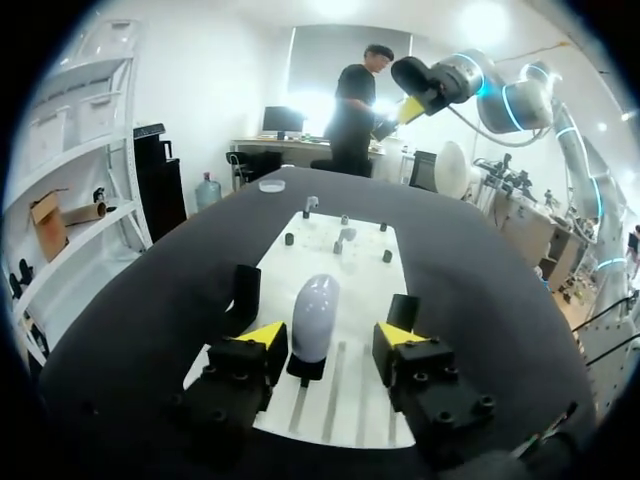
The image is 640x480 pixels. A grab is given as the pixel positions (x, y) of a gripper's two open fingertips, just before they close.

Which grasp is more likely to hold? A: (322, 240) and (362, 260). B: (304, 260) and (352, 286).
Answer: A

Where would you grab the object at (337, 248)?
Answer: [[320, 247], [366, 250]]

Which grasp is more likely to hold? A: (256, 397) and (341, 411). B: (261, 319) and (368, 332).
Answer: B

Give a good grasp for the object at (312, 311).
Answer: [[275, 329], [350, 341]]

